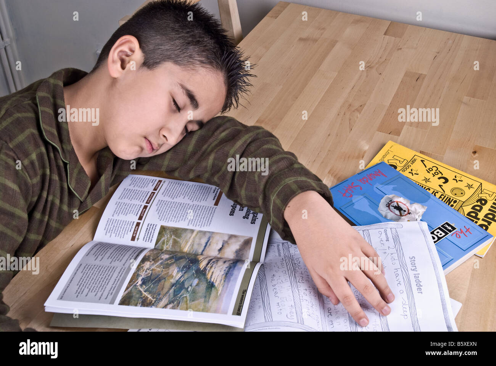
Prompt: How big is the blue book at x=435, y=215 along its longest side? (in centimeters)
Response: 20.1 centimeters

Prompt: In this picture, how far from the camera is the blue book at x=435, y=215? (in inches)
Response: 28.5 inches

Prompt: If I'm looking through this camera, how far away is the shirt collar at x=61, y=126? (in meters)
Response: 0.704 meters

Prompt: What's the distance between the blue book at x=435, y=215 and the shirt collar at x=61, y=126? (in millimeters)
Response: 487 millimeters

